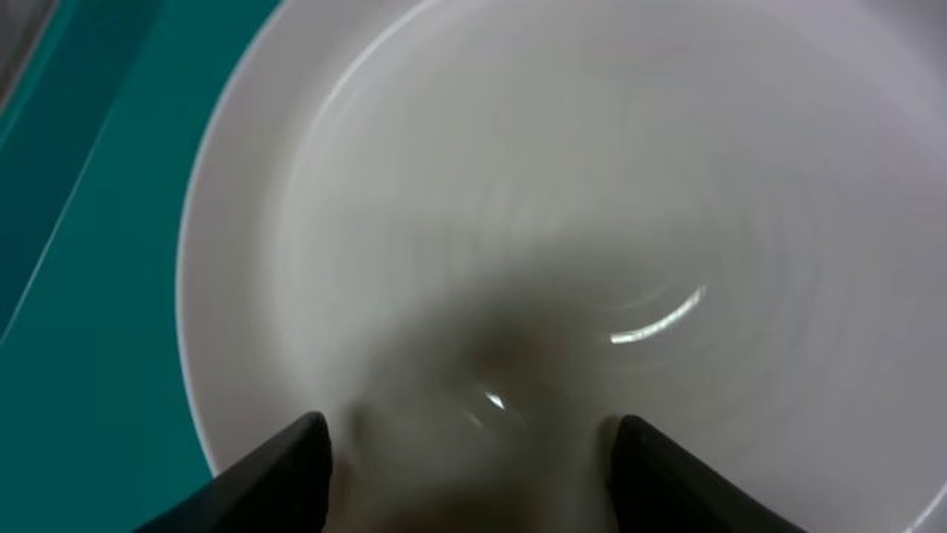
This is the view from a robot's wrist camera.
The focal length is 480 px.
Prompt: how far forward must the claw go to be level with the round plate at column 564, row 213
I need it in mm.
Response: Approximately 36 mm

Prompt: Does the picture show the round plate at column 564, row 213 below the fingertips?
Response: No

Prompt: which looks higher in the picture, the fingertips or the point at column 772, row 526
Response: The fingertips

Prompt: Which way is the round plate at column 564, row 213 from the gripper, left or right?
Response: Right

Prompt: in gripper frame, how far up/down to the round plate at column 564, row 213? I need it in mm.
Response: Up: 35 mm

